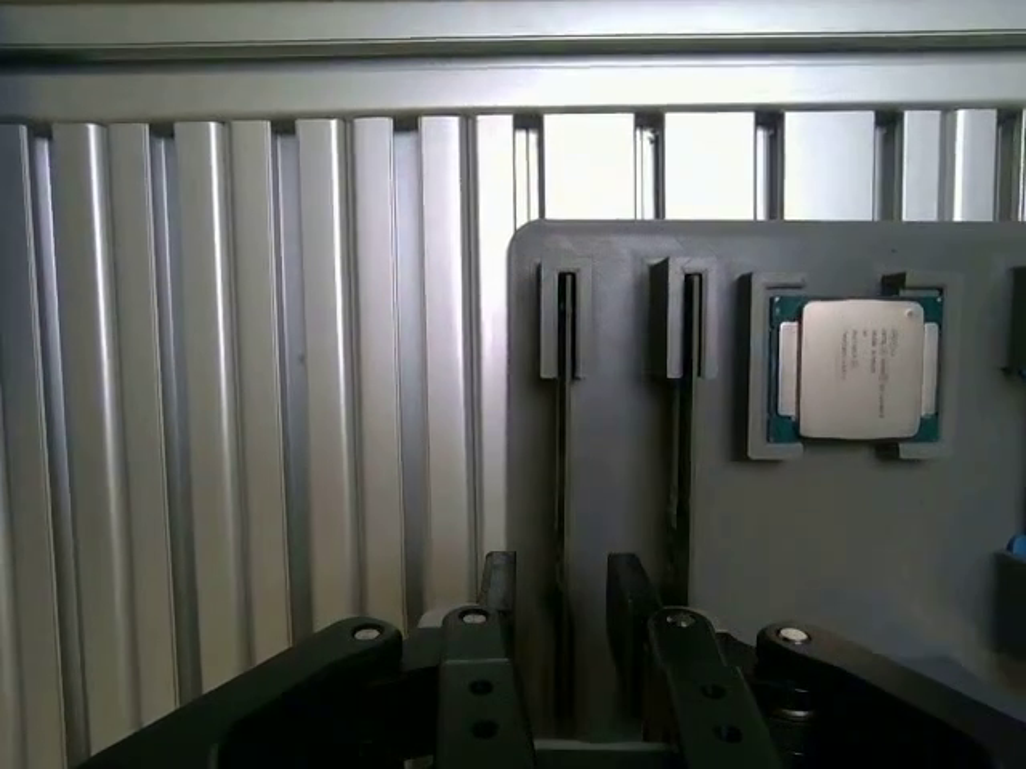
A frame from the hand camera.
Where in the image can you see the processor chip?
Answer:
x=852, y=369
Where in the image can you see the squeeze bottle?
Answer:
not in frame
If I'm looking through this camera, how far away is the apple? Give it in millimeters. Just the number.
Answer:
not visible
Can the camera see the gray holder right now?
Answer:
yes
